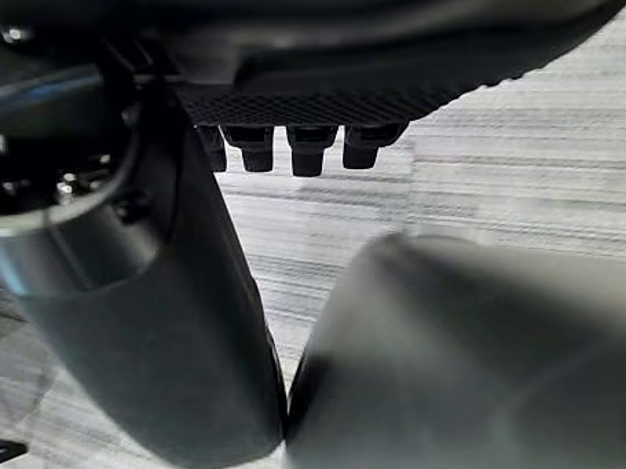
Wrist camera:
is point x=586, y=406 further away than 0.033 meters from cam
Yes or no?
Yes
